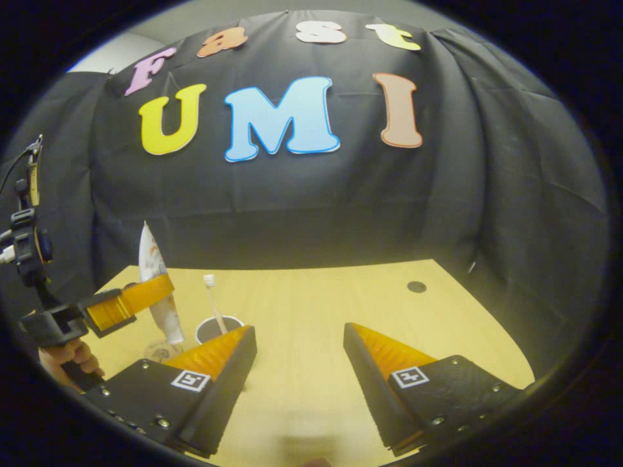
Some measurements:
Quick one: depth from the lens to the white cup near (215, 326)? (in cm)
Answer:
It's 28.9 cm away.
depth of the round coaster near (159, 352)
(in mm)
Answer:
Around 243 mm.
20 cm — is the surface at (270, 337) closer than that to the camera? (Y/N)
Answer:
N
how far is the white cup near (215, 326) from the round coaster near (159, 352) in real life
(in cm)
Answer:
Somewhere around 14.3 cm.
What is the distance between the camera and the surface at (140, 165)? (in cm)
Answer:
59.3 cm, roughly.
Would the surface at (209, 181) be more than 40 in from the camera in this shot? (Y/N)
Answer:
N
